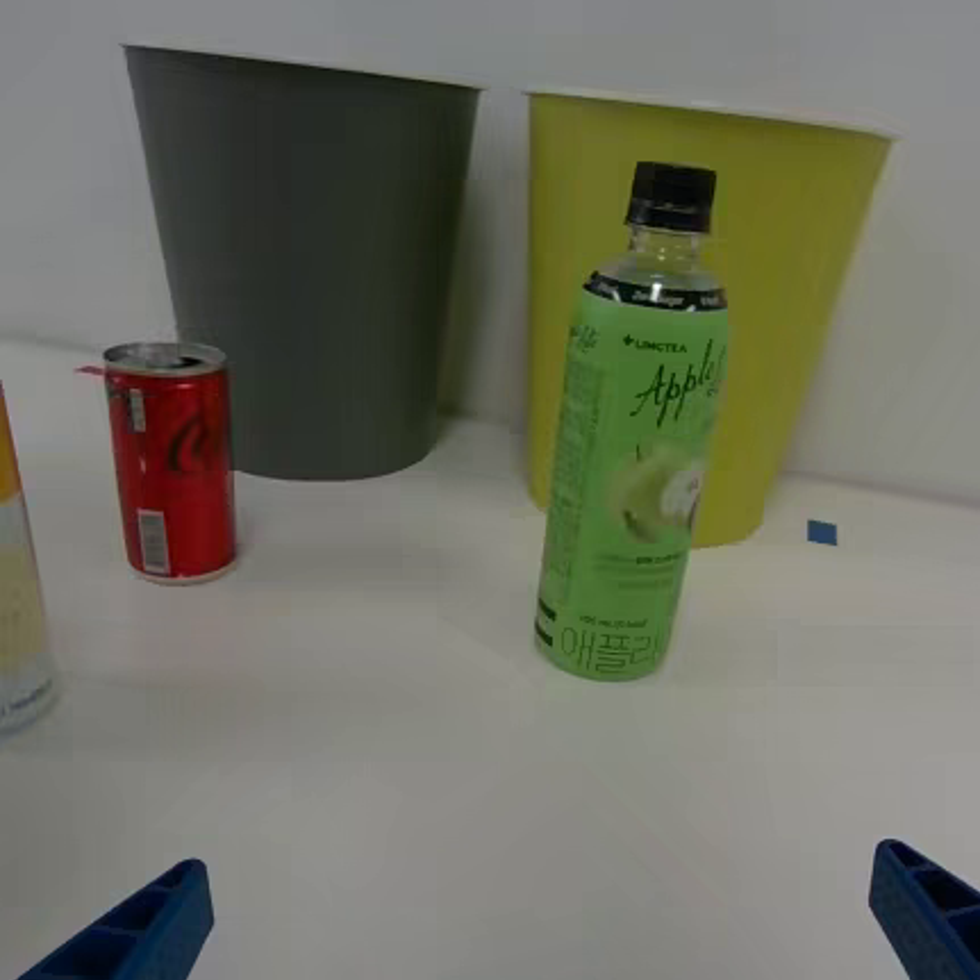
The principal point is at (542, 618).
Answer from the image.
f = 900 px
Output the position of the green bottle relative to the camera: x, y, z in m, axes x right, y down, z forward.
(0.038, -0.097, 0.325)
